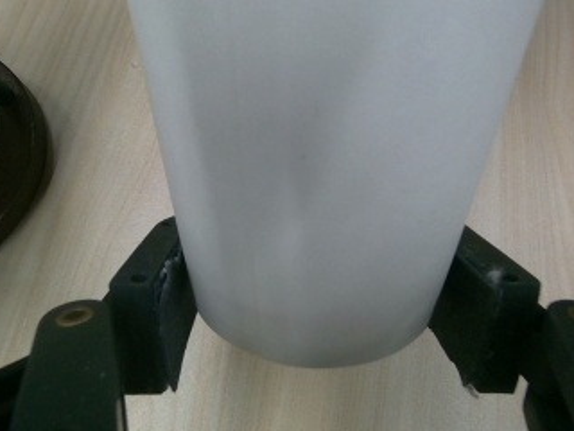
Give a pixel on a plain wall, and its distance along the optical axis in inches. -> The camera can't see the plain wall from here.
Quick check: how far is the cup wall near (329, 180) from the surface at (4, 20)? Tell me briefly. -> 8.2 in
Range to the surface at (487, 397)? Tell me briefly. -> Looks like 5.8 in.
I'm wondering how far the surface at (420, 413) is from the surface at (504, 237). Tell me briefly. -> Around 3.1 in, point to point.
